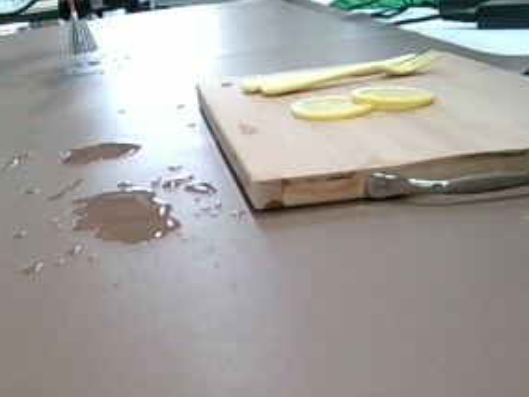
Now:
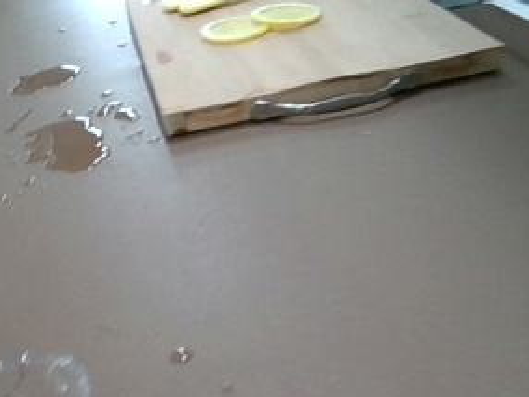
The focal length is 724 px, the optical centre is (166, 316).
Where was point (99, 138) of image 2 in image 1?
[166, 209]
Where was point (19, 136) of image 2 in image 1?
[65, 204]
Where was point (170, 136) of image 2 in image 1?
[259, 211]
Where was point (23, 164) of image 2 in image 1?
[68, 232]
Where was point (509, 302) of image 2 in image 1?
out of view
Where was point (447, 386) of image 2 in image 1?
out of view
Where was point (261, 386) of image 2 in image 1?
out of view
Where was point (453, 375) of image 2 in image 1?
out of view
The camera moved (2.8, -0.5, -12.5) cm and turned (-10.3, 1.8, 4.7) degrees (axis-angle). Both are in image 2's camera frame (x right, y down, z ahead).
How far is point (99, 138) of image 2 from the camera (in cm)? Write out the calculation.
Match in image 1: (166, 209)
Lens distortion: small
Without the rotation = (166, 209) rotated by (10.3, -1.8, -4.7) degrees = (128, 72)
Parallax in y = 72 - 138 = -66 px
Pixels from centre = 72 - 316 = -244 px
Depth = (focal length * move down - pixels from centre * move ahead) / parallax = (724 * (-0.5) - (-244) * (-12.5)) / (-66) = (-362 - 3050) / (-66) = -3412 / (-66) = 51.7 cm
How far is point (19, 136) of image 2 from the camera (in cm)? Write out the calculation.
Match in image 1: (65, 204)
Lens distortion: small
Without the rotation = (65, 204) rotated by (10.3, -1.8, -4.7) degrees = (22, 75)
Parallax in y = 75 - 136 = -61 px
Pixels from centre = 75 - 316 = -241 px
Depth = (focal length * move down - pixels from centre * move ahead) / parallax = (724 * (-0.5) - (-241) * (-12.5)) / (-61) = (-362 - 3012.5) / (-61) = -3374.5 / (-61) = 55.3 cm
